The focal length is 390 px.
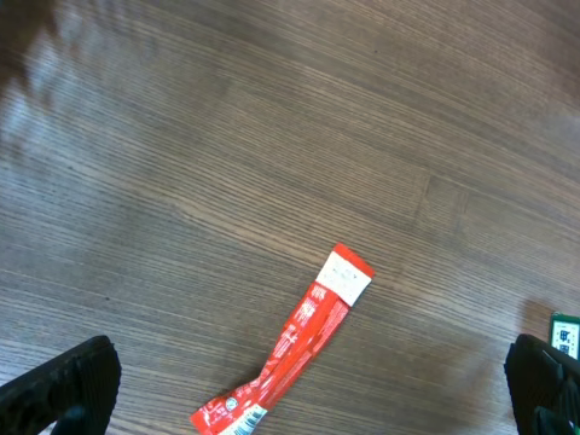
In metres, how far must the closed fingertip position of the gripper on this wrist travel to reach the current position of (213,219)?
0.178

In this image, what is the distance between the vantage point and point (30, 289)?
0.773 ft

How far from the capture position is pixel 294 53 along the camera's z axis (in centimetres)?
28.6

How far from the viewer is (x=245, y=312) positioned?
0.848 feet

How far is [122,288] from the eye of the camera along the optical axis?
0.245 meters

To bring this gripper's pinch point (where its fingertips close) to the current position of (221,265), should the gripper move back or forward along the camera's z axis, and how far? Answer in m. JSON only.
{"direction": "forward", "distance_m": 0.164}

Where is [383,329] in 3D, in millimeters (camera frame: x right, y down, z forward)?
(67, 80, 276)

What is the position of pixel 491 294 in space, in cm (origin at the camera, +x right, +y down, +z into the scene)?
(15.8, 6.0, 29.7)

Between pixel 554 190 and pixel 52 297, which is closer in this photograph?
pixel 52 297

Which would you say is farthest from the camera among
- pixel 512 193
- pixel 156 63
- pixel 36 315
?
pixel 512 193

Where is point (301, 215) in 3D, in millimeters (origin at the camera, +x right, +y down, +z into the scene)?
(8, -1, 273)

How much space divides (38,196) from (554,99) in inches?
16.00

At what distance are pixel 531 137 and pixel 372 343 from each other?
22.3 cm

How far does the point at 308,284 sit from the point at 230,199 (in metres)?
0.078

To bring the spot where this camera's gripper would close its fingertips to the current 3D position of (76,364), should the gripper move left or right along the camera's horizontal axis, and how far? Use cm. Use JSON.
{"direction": "left", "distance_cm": 4.9}

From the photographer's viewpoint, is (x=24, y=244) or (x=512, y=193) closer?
(x=24, y=244)

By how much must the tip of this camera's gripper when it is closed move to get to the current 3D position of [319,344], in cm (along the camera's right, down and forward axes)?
(1.4, 4.8, 15.6)

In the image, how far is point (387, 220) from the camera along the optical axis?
28.6cm

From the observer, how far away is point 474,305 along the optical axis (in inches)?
11.53

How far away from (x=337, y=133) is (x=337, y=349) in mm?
153

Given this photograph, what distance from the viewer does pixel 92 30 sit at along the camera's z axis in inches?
10.23

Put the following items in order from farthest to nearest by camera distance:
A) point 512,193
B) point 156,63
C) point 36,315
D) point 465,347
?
1. point 512,193
2. point 465,347
3. point 156,63
4. point 36,315

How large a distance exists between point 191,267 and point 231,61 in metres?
0.144

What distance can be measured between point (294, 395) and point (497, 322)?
16.7cm

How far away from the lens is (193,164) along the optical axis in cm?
26.3

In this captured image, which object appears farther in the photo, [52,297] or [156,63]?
[156,63]

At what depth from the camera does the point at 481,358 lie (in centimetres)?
28.9
